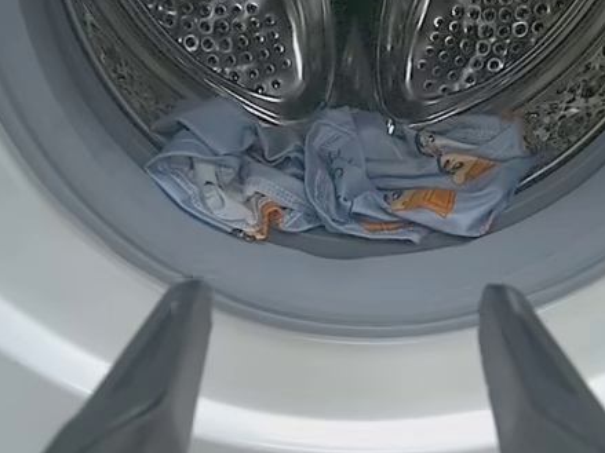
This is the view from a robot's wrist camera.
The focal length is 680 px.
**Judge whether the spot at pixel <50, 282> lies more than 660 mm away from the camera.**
Nope.

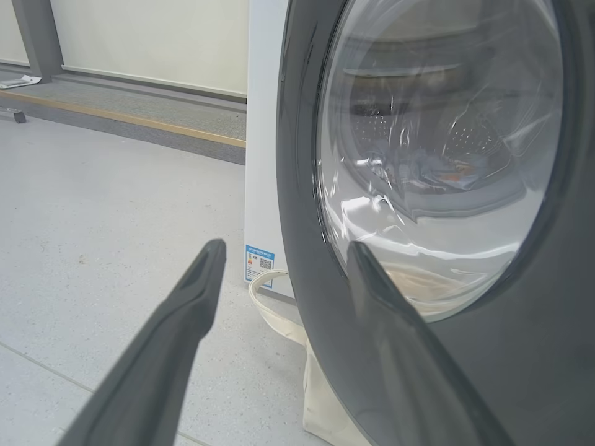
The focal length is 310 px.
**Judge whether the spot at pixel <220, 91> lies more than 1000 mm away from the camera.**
Yep.

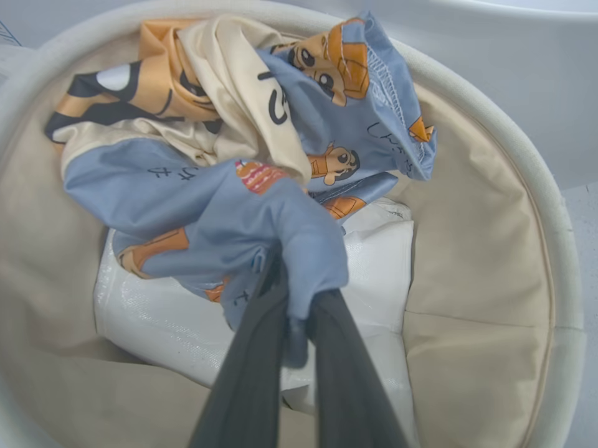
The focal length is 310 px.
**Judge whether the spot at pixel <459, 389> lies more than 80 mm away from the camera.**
Yep.

